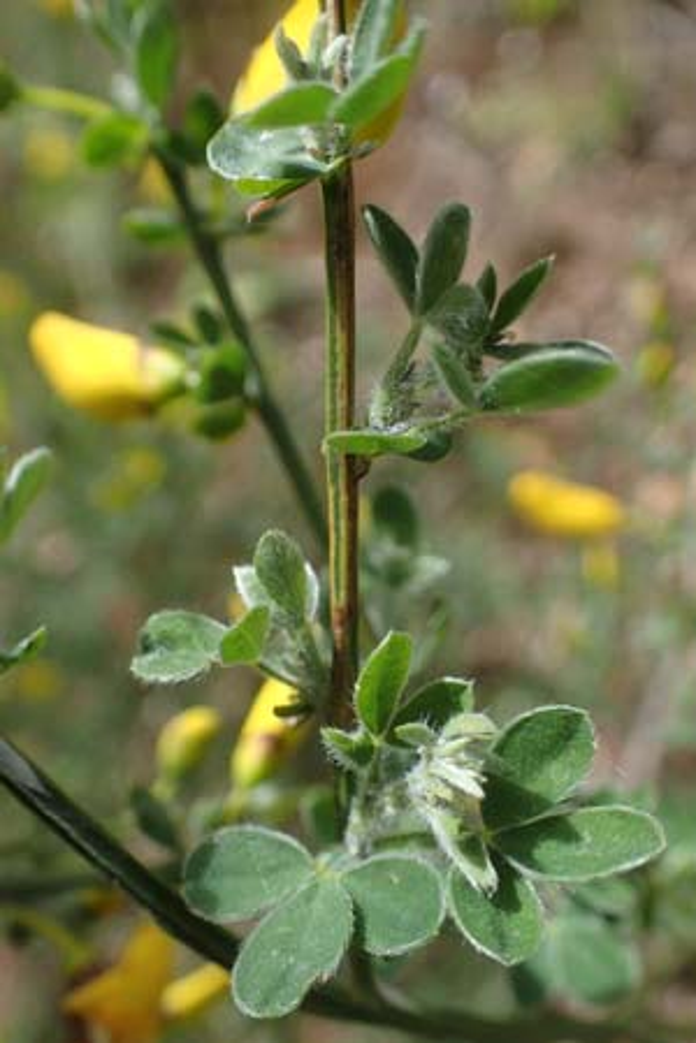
<question>How far from the camera would you say the green leaflet at (583, 844) is?
A. 6.5 inches B. 14.2 inches</question>
<answer>A</answer>
<question>How far from the camera would you say the green stem at (342, 420) is?
A. 6.3 inches B. 10.0 inches</question>
<answer>A</answer>
<question>How far from the camera would you say the flower bud at (186, 742) is?
A. 9.2 inches B. 13.0 inches</question>
<answer>A</answer>
<question>How far from the camera would you say the plant twig at (247, 344) is?
A. 8.2 inches B. 3.8 inches</question>
<answer>A</answer>
<question>How far from the camera would you say the yellow flower at (103, 367) is?
A. 5.1 inches B. 8.6 inches C. 3.0 inches</question>
<answer>B</answer>
<question>How far from the camera would you say the surface at (242, 884) is?
A. 6.8 inches B. 10.3 inches</question>
<answer>A</answer>
<question>How much distance separates the camera from the surface at (346, 643)?
A. 28.3 inches B. 6.6 inches C. 3.2 inches D. 13.7 inches</question>
<answer>B</answer>
<question>Give me the range from the camera to the surface at (421, 381).
A. 1.9 inches B. 1.0 inches C. 6.3 inches D. 3.4 inches</question>
<answer>C</answer>
